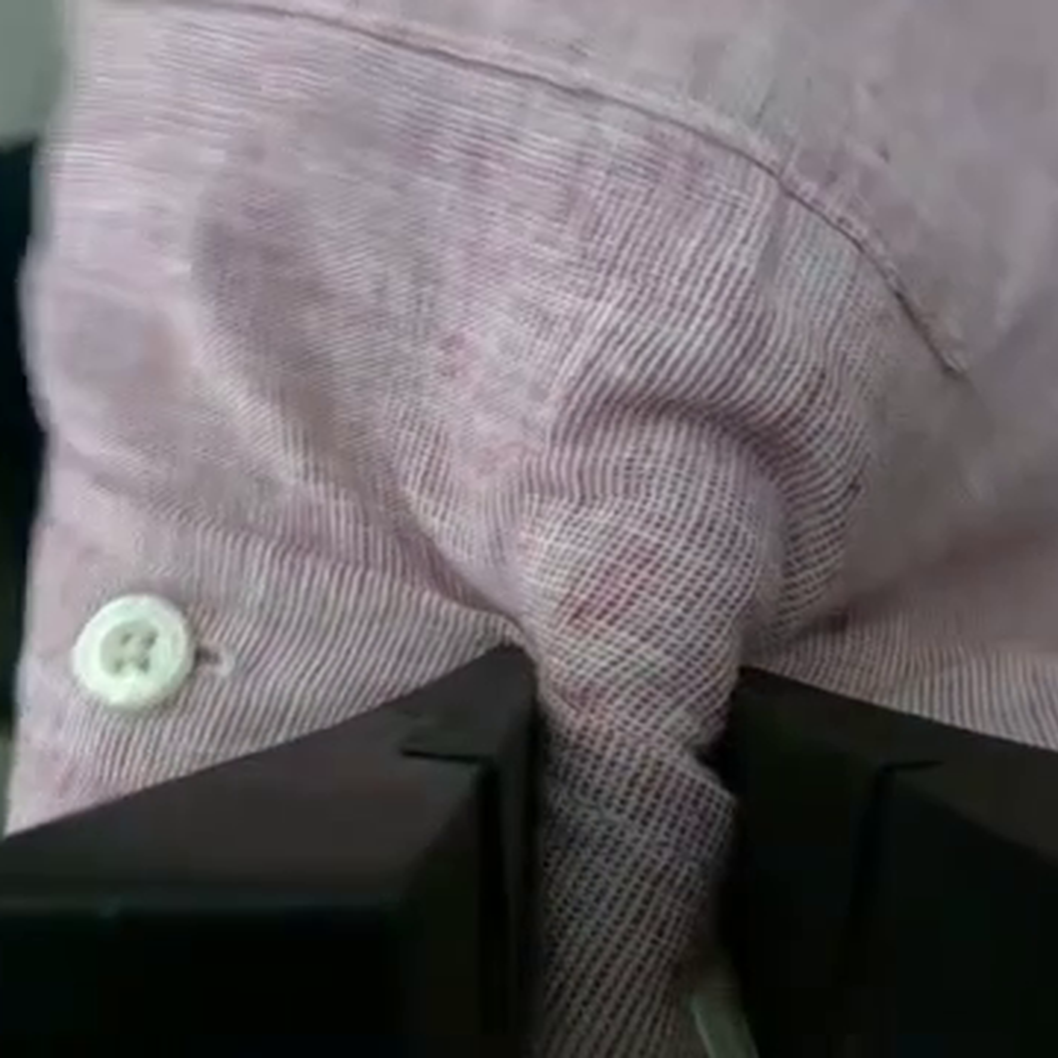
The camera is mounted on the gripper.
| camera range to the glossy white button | 9.9 cm |
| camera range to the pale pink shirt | 8.9 cm |
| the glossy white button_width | 1.2 cm |
